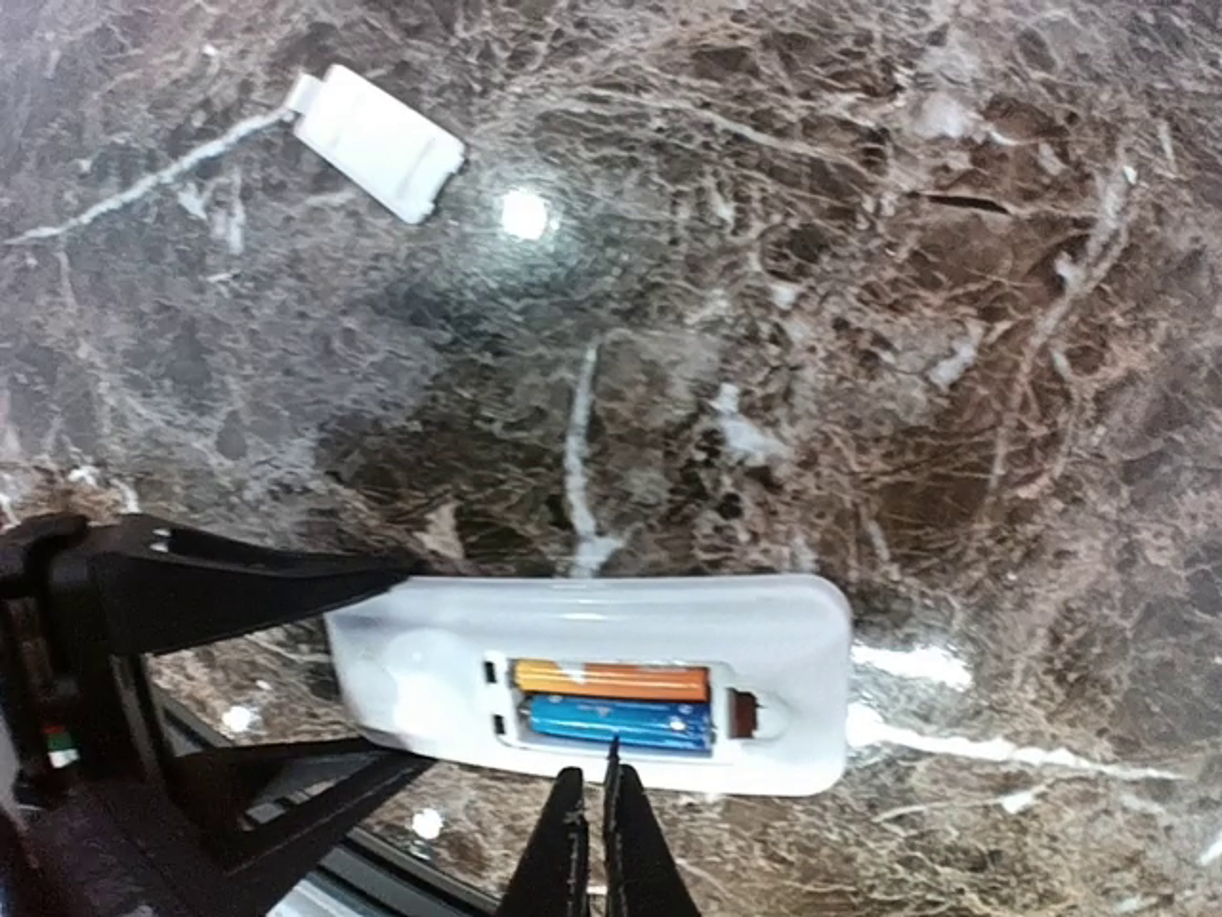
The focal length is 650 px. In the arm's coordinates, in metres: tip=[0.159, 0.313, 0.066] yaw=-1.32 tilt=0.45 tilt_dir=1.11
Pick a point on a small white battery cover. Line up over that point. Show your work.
Small white battery cover: at (384, 144)
Where the gripper would land: (659, 687)
Error right in the image ≈ -0.078 m
Error up in the image ≈ 0.124 m
Image right, in the arm's axes = (cos(yaw), sin(yaw)) = (cos(-1.32), sin(-1.32)) = (0.248, -0.969)
Image up, in the arm's axes = (-sin(yaw), cos(yaw)) = (0.969, 0.248)
Move = error right × image right + error up × image up = -0.078 × (0.248, -0.969) + 0.124 × (0.969, 0.248) = (0.101, 0.106) m
Target = tip + move = (0.159, 0.313) + (0.101, 0.106) = (0.260, 0.419) m
Length of the move = √(0.101² + 0.106²) = 0.146 m
Lined up to begin with (within 0.02 m)? 0.146 ≥ 0.02, so no
